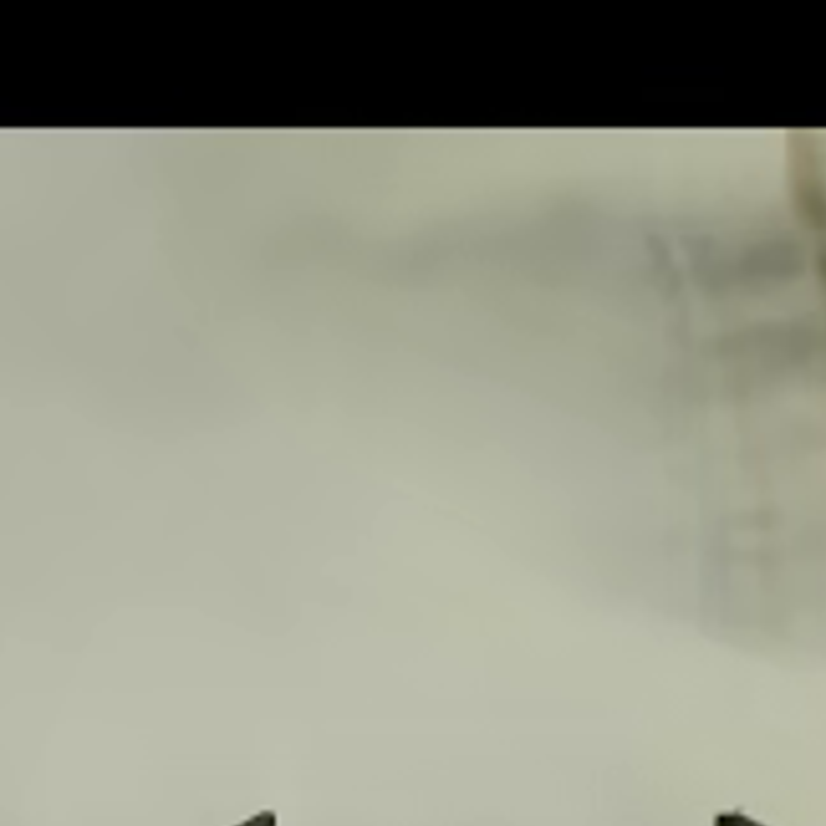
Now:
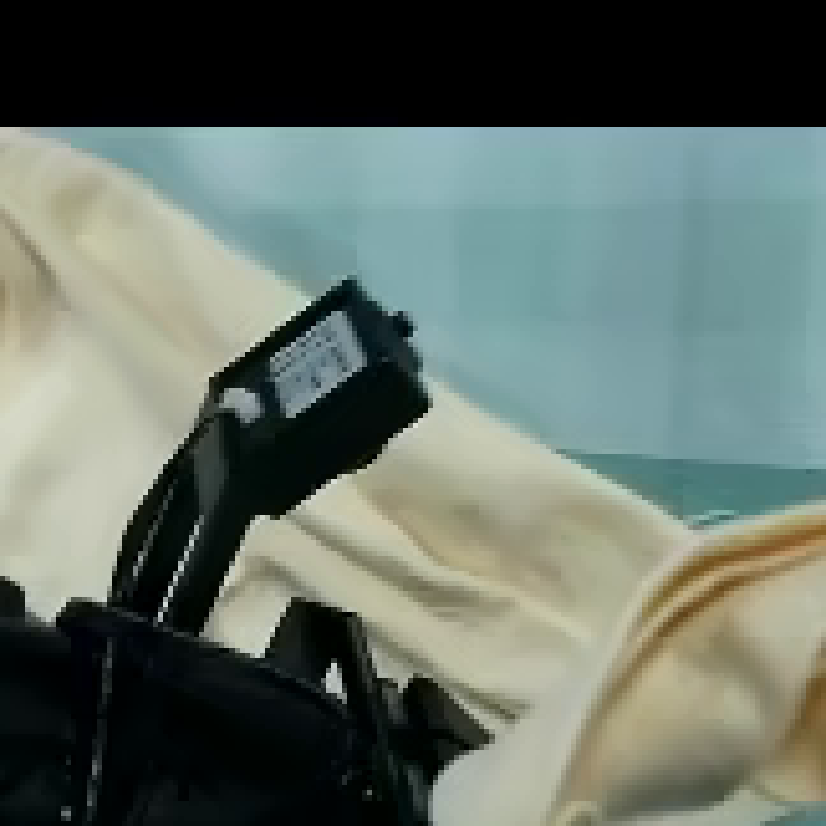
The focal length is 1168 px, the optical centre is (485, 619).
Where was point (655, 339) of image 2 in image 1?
out of view
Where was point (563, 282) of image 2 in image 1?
out of view
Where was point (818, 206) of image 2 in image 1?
out of view
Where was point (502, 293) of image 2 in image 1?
out of view
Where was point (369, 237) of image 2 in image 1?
out of view
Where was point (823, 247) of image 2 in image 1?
out of view
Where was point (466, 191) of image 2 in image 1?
out of view
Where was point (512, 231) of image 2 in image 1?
out of view
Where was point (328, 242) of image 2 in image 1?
out of view
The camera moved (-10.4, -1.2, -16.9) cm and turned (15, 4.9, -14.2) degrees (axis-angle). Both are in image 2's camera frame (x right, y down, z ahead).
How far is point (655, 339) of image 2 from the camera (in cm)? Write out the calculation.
Same point in image 1: out of view, so can't triangulate
Estimated depth ≈ 38.0 cm
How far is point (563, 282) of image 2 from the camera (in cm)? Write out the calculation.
Same point in image 1: out of view, so can't triangulate
Estimated depth ≈ 39.0 cm
